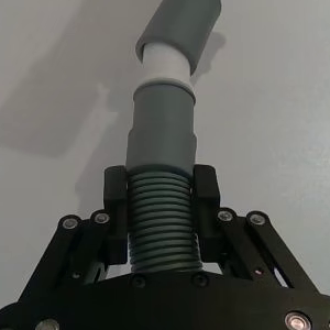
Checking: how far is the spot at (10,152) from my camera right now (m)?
0.237
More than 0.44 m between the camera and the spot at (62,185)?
no
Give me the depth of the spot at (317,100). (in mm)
266
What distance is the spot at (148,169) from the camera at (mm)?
156
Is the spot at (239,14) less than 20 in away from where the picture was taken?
yes
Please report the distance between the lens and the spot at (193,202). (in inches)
6.0
